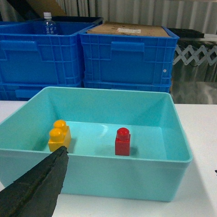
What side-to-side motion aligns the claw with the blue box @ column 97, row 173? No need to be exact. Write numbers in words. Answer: five centimetres to the left
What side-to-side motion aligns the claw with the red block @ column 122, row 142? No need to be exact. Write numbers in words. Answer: two centimetres to the left
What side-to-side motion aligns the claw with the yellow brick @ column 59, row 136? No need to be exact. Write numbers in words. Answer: fifteen centimetres to the left
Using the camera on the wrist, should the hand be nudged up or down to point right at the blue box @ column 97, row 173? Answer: down
